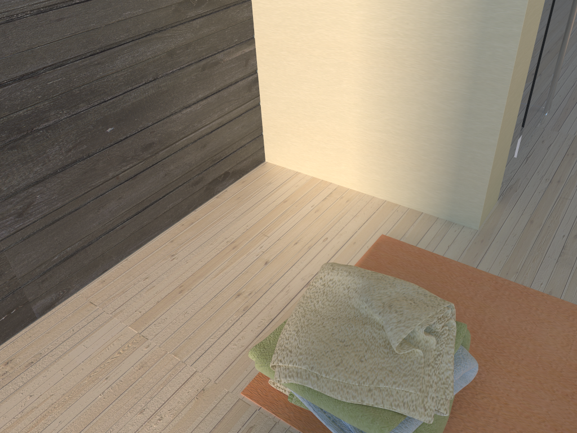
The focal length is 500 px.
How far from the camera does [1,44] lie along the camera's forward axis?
1.10 m

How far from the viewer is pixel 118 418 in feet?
3.73

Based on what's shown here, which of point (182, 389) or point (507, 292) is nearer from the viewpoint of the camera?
point (182, 389)

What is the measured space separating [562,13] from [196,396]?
1779mm

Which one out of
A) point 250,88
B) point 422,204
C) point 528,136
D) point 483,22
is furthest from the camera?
point 528,136

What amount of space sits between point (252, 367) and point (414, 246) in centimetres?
66

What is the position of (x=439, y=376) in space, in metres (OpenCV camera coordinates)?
(0.31, 0.32, 1.01)

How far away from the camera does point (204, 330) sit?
52.7 inches

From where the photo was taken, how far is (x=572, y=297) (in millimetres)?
1369

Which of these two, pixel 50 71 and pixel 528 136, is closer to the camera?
pixel 50 71

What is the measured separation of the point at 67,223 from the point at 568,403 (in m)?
1.32

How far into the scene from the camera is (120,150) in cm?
145

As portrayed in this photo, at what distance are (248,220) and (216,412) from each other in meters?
0.73

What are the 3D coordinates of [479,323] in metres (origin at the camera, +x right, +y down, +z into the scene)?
(0.50, 0.28, 1.31)

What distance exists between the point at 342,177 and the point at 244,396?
943 mm

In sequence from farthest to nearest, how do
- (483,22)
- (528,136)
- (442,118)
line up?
(528,136) > (442,118) > (483,22)

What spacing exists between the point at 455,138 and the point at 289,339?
0.82m

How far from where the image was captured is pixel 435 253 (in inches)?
60.8

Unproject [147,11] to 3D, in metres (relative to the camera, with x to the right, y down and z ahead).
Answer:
(-0.39, -0.56, 1.38)

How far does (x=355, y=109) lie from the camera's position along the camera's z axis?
167 centimetres

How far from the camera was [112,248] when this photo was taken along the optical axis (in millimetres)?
1543

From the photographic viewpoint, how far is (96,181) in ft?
4.64

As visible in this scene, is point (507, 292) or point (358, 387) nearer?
point (358, 387)
